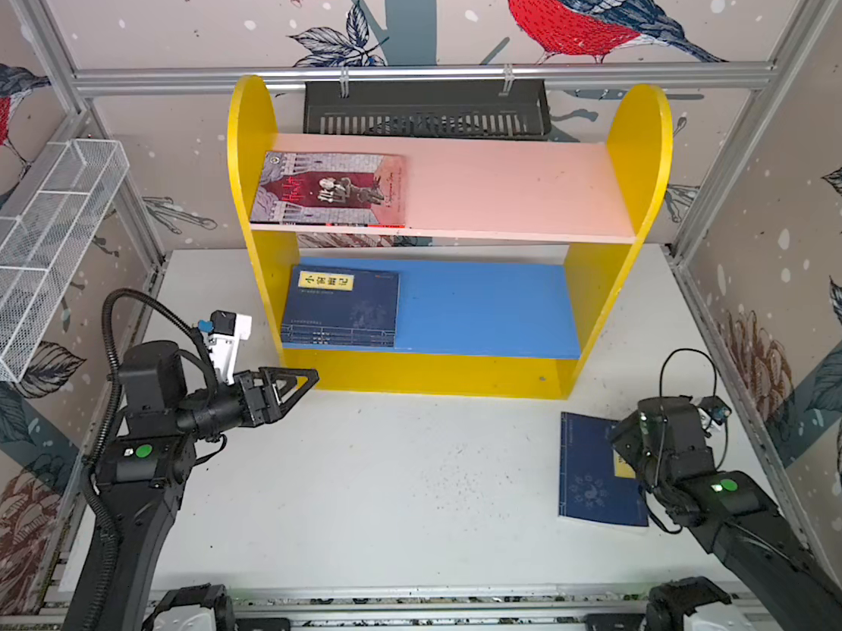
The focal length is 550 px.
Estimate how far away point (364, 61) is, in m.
0.96
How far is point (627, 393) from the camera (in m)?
1.00
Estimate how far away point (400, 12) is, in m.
0.90
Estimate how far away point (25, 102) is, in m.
0.86
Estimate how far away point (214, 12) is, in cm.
89.1
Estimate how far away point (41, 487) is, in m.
0.88
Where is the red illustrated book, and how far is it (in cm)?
(296, 187), 73.3 cm
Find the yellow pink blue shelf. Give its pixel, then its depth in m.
(509, 252), 1.214 m
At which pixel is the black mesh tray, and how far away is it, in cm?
(372, 109), 97.4 cm
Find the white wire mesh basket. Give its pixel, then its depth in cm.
(5, 320), 72.2 cm
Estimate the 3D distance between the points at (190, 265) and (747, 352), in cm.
115.1
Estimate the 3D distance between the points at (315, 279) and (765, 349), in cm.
81.2
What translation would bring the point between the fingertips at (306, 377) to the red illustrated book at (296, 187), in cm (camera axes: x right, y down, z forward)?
-1.3, -25.2, -0.2
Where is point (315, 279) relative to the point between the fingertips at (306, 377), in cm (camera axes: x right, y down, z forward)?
-1.4, -13.8, 20.4
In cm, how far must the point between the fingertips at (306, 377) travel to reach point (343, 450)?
24.9
